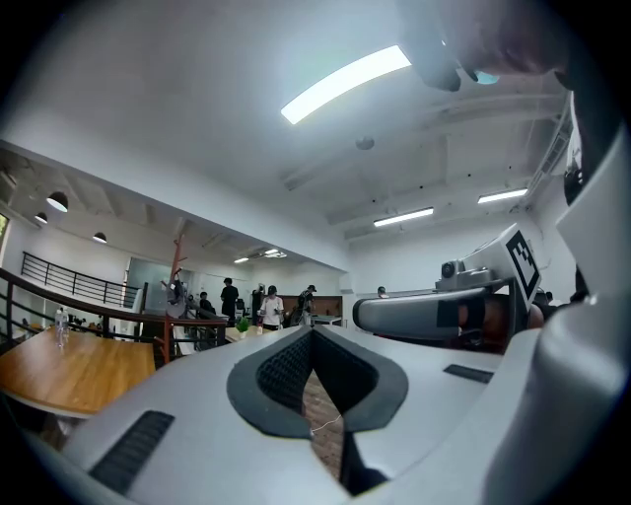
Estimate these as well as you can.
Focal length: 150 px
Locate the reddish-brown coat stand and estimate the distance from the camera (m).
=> (177,258), 0.88 meters
